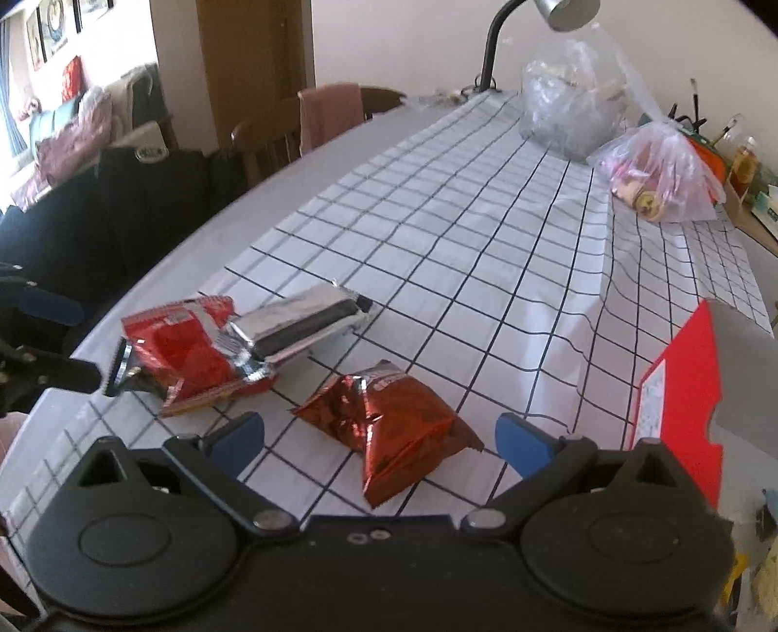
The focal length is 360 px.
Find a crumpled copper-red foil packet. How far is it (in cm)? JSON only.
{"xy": [389, 428], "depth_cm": 18.7}
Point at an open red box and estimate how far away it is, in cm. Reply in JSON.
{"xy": [681, 403], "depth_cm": 16.9}
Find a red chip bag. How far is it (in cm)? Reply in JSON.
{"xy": [179, 350], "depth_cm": 22.2}
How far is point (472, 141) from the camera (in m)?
0.565
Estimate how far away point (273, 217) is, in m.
0.403
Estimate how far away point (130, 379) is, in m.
0.225
